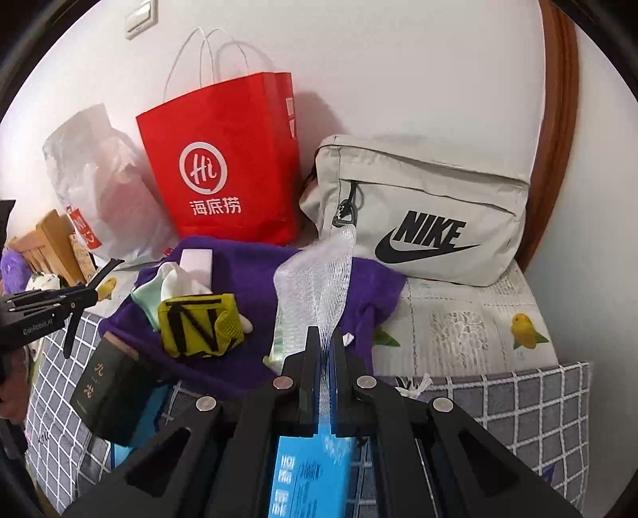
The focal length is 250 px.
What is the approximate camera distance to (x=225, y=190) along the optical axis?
324 millimetres

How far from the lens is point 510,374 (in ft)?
0.653

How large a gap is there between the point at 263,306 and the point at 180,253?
0.187 metres

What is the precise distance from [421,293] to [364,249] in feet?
0.328

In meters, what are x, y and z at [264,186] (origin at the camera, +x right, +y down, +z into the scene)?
(-0.081, -0.116, 0.316)

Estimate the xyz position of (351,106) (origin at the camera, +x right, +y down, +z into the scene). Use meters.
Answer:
(0.044, -0.271, 0.339)

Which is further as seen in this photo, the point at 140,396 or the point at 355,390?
the point at 140,396

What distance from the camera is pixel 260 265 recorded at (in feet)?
1.181

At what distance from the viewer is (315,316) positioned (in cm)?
13.1

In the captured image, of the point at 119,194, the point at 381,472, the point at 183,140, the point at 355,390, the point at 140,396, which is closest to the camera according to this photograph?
the point at 381,472

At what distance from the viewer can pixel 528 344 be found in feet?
0.778

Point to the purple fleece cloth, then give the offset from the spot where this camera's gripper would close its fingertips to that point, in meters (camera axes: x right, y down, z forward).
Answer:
(239, 255), offset (-0.132, -0.061, 0.235)

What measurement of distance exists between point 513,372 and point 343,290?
0.794 ft

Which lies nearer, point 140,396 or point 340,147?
point 140,396

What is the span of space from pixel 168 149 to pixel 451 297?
47.0cm

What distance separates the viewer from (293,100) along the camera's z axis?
336mm

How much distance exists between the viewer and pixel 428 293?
0.318 metres

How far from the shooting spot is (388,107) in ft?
1.087
